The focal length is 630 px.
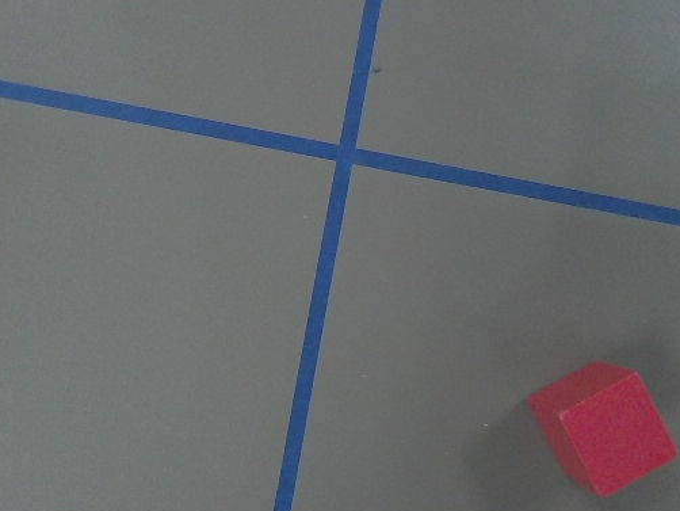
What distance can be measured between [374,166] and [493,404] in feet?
0.536

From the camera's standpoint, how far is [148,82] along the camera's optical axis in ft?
1.246

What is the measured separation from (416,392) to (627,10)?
27.7 cm

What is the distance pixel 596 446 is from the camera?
34.0 centimetres

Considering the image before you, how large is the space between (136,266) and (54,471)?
128 millimetres

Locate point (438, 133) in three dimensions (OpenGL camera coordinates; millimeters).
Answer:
(61, 76, -390)

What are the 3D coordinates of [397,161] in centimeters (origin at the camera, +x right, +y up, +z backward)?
(3.6, 5.8, -38.8)

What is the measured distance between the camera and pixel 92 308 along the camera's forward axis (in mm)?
373

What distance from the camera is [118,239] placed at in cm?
37.5

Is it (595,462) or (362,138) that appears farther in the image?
(362,138)

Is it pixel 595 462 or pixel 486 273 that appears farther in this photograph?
pixel 486 273

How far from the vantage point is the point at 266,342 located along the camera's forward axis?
378mm

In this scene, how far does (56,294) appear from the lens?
1.219 ft

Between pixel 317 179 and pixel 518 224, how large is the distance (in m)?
0.127

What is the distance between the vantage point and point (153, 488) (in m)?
0.371

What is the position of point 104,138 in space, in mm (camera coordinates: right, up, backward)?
(-141, 70, -377)

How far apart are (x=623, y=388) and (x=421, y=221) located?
0.479 ft

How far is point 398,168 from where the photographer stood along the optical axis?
1.273ft

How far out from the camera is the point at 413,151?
389mm

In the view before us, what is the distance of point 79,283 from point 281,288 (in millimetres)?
119
